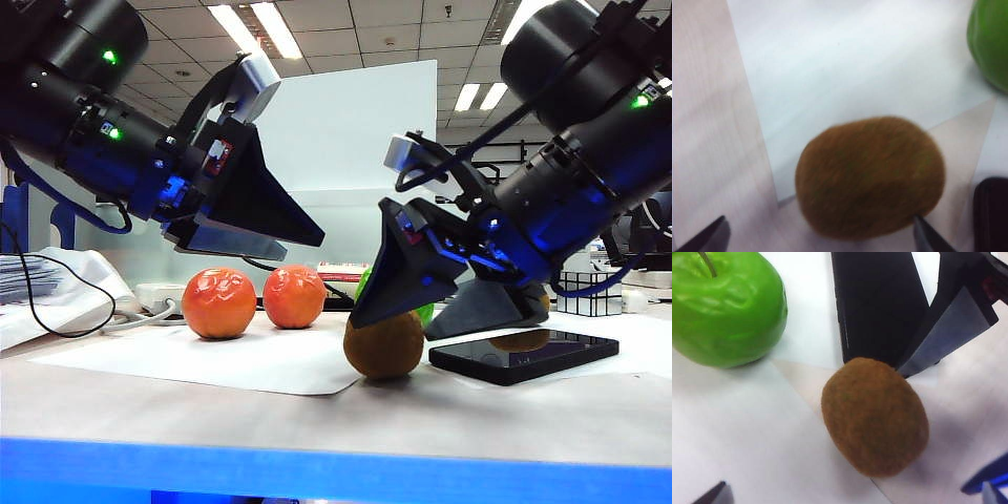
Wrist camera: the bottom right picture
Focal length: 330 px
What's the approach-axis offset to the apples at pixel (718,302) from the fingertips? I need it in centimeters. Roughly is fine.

11

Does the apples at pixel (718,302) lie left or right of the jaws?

left

